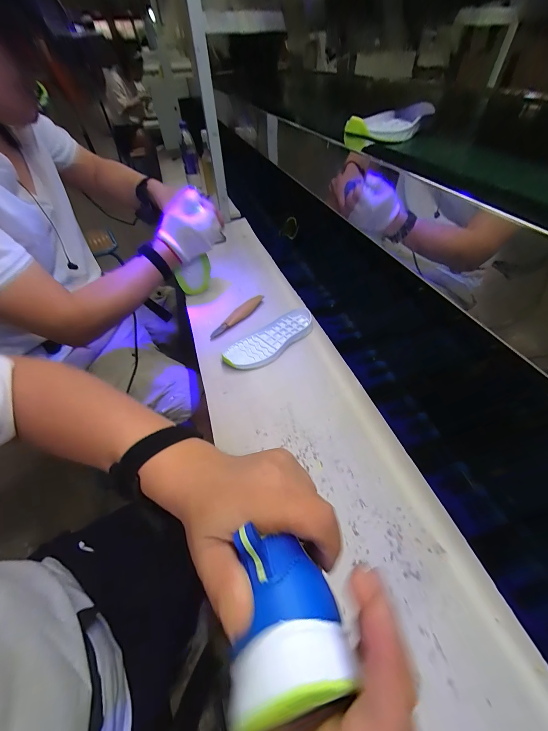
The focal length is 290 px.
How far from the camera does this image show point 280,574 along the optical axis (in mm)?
160

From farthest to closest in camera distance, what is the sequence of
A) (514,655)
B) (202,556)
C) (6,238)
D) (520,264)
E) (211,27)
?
(520,264)
(211,27)
(6,238)
(514,655)
(202,556)

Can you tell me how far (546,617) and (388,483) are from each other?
0.237m

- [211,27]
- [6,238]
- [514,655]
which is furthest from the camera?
[211,27]

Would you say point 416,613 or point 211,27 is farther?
point 211,27

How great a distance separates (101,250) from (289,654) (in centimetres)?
176.4

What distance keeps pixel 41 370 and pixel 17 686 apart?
23.5 cm

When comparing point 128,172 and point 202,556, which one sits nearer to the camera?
point 202,556

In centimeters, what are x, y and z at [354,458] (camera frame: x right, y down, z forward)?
(11.6, 13.5, 41.3)

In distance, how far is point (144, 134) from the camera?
6.993 feet

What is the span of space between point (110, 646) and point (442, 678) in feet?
1.145

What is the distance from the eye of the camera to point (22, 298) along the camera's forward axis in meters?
0.486

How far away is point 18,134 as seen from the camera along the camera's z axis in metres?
0.521

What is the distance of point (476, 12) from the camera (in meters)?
0.830

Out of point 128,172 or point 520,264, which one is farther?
point 520,264

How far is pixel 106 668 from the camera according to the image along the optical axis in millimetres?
303

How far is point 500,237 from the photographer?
0.697 m

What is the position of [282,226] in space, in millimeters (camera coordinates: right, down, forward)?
(30, -484, 990)

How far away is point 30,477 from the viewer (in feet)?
3.445

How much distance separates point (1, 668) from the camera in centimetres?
19.4

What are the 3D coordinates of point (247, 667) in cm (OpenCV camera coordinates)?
(-1.2, 14.2, 13.4)

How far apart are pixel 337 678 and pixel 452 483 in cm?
42.4

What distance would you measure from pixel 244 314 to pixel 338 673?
1.861ft
